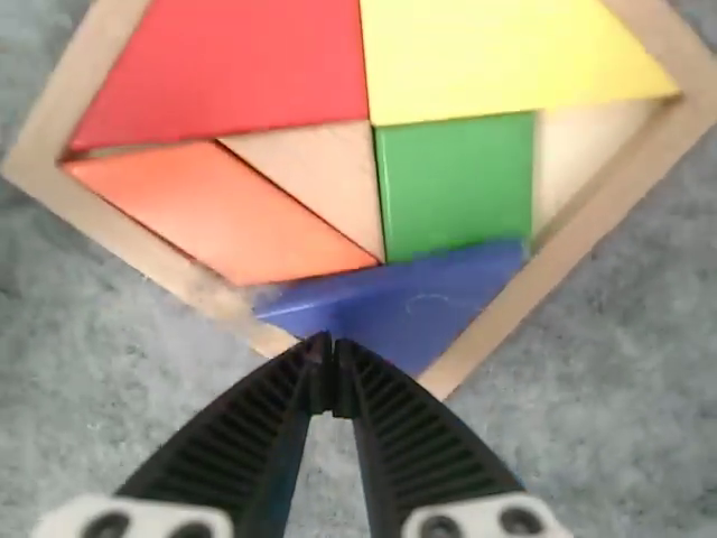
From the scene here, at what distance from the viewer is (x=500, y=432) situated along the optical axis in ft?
0.496

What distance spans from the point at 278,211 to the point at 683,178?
0.329 ft

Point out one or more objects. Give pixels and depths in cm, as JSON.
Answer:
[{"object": "red triangle", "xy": [234, 66], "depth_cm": 10.9}, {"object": "tray", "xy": [33, 165], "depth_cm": 11.8}]

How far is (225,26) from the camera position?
0.107 meters

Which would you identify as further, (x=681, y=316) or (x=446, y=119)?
(x=681, y=316)

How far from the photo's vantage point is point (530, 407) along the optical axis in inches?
5.87

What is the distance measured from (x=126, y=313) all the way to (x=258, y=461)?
2.82 inches

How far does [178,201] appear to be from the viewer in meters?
0.118

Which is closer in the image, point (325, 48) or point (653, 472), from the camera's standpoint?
point (325, 48)

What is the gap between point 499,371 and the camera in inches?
5.73

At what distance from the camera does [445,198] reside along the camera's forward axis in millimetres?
119

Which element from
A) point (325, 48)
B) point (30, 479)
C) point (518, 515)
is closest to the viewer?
point (518, 515)

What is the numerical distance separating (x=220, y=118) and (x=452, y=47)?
52mm

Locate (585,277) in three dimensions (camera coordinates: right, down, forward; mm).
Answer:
(62, 4, 136)

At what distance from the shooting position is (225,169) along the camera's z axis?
0.381 ft

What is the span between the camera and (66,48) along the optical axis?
118 millimetres

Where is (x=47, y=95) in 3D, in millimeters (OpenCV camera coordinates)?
(-68, -37, 114)

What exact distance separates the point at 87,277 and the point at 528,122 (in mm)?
116
